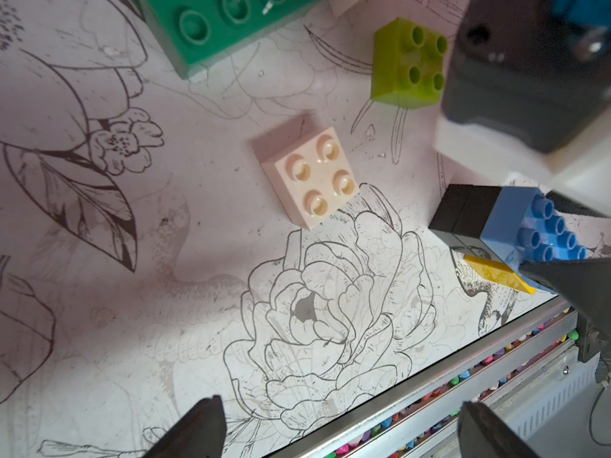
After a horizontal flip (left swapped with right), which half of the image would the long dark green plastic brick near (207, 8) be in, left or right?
right
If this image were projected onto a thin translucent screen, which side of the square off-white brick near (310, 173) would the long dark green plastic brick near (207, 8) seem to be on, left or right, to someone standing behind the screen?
right
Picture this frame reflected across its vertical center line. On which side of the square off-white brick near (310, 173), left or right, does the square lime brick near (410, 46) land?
left
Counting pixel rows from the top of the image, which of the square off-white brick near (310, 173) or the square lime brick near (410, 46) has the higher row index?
the square off-white brick
